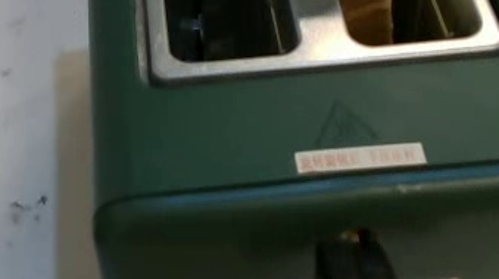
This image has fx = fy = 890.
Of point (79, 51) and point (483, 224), point (483, 224) is higher.
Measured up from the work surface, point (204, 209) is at 16 cm.
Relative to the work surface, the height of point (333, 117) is 16 cm.
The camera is 33 cm above the work surface.
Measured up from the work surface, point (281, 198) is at 16 cm.
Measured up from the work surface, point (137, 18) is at 16 cm.
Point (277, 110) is 16 cm above the work surface.
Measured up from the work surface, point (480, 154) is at 16 cm.
